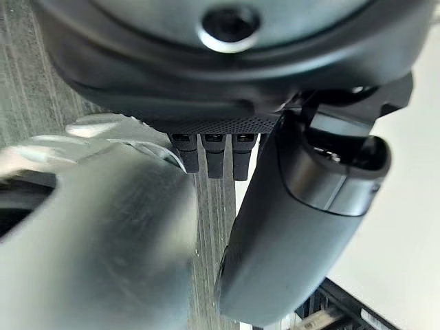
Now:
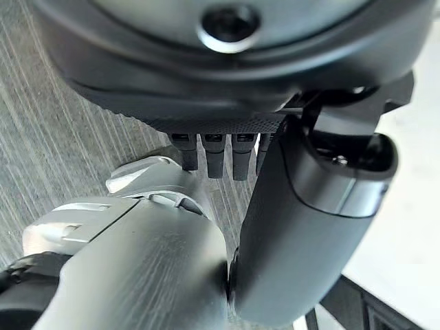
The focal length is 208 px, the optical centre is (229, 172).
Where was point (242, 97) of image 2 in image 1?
on the gripper
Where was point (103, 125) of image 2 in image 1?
hidden
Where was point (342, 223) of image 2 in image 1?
on the gripper
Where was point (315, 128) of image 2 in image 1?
on the gripper
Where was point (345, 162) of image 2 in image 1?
on the gripper
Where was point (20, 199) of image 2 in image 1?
out of view
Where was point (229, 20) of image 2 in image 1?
on the gripper
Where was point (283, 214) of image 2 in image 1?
on the gripper
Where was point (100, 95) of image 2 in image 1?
on the gripper
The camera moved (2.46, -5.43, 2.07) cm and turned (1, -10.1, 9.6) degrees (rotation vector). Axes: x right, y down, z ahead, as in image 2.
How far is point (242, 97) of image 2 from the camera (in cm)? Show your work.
In image 1: it moves with the camera, so can't triangulate
Depth: about 5.6 cm
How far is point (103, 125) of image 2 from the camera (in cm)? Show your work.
In image 1: hidden, so can't triangulate
Depth: about 55.1 cm
